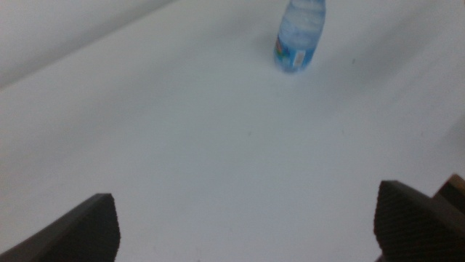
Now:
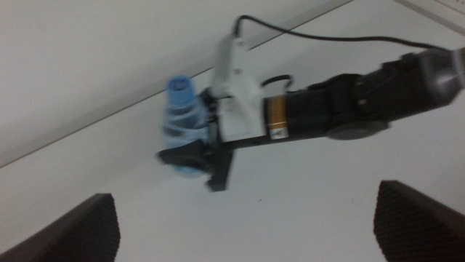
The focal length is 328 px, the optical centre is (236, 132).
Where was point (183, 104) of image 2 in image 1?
moved
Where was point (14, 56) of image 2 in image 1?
out of view
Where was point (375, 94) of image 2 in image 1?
moved
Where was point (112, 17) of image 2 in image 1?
out of view
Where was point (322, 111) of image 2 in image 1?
moved
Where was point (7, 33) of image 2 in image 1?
out of view
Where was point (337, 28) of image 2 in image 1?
out of view
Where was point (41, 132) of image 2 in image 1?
[15, 64]
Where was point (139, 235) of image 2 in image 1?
[126, 168]
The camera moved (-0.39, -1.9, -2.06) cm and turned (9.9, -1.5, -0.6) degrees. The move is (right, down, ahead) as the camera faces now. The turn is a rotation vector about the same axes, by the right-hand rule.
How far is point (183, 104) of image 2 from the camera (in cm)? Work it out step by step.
In image 1: it moved, so can't triangulate
Depth ≈ 39.5 cm
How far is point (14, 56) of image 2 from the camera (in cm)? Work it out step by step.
In image 1: out of view, so can't triangulate
Depth ≈ 48.6 cm
